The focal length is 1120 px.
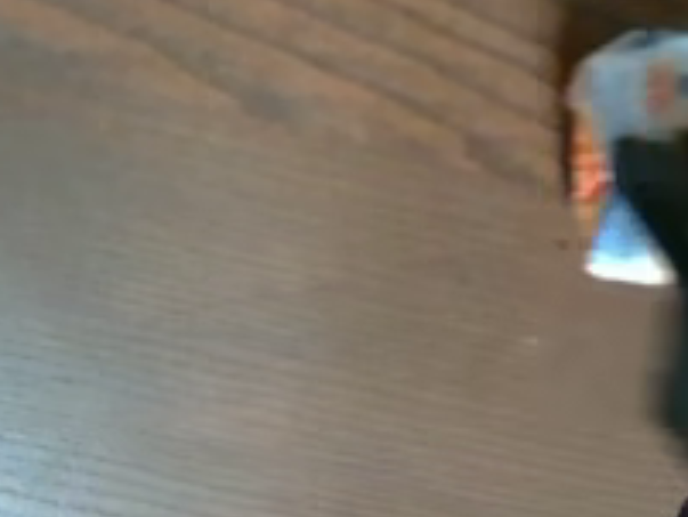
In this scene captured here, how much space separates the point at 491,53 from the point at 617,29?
0.156 ft

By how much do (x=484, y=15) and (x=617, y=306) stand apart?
12.0cm

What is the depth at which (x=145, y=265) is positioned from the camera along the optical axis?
35.6 centimetres

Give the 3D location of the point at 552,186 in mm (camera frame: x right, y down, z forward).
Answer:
(70, -26, 406)

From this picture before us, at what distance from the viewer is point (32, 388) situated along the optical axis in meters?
0.35

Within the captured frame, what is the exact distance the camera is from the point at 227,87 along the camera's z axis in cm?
35.2

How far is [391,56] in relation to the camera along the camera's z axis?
0.37m

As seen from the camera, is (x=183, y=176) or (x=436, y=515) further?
(x=436, y=515)

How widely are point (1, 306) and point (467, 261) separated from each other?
16.0cm

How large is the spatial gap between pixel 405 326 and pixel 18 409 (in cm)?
13.5

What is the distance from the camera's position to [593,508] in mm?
448

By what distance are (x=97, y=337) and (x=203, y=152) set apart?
6.9 cm

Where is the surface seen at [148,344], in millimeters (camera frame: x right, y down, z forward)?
(-64, 28, 363)

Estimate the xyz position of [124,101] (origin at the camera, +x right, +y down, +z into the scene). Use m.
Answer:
(-0.068, -0.049, 0.340)

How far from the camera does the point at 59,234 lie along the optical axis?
34.2 cm

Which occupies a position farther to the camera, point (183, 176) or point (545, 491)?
point (545, 491)

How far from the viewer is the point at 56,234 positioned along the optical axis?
0.34 meters

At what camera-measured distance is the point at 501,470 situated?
428 millimetres

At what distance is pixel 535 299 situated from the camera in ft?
1.36

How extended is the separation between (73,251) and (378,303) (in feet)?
0.35
